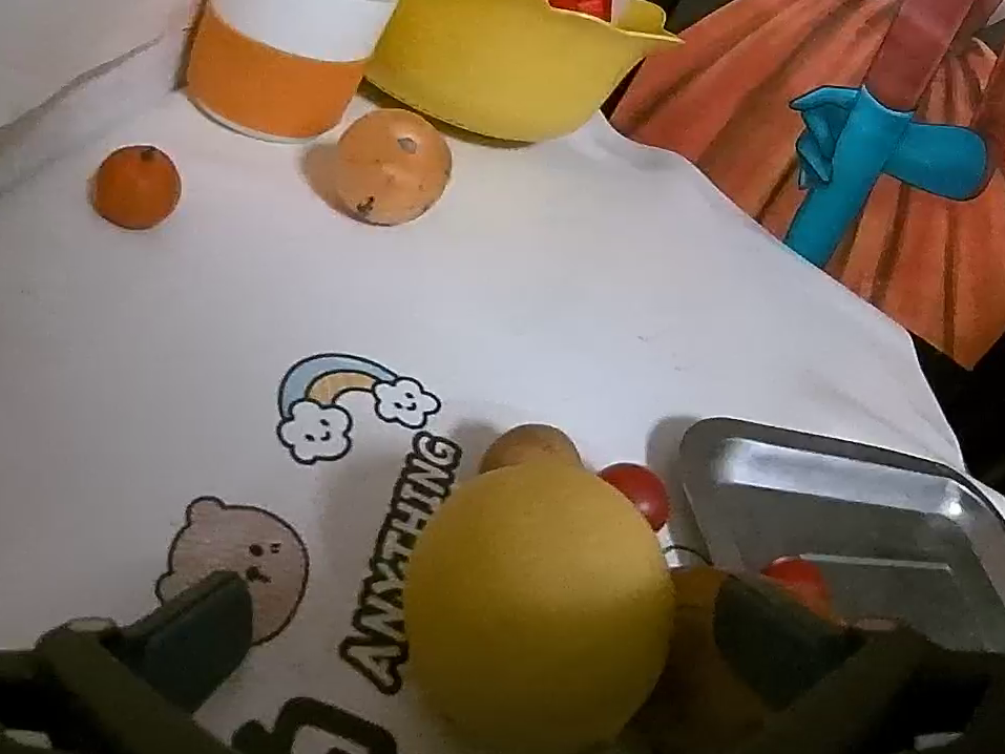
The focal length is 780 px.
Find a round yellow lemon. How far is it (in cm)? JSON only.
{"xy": [538, 581], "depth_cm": 13.9}
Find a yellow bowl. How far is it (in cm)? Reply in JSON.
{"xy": [474, 49], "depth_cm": 34.8}
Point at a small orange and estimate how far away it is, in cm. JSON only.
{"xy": [135, 187], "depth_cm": 22.1}
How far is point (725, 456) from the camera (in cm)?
27.1
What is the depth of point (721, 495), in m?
0.266
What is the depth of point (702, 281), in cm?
41.0
